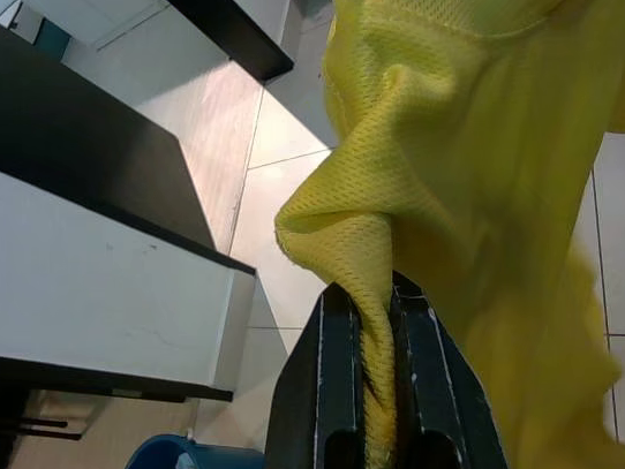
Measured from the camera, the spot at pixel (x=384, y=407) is 7.5 cm away.
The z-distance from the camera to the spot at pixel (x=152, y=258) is 112.6 cm.
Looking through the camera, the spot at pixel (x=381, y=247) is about 8.5 cm away.
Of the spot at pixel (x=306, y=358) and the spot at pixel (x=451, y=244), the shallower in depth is the spot at pixel (x=306, y=358).
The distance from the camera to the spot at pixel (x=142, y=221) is 111.1 cm.
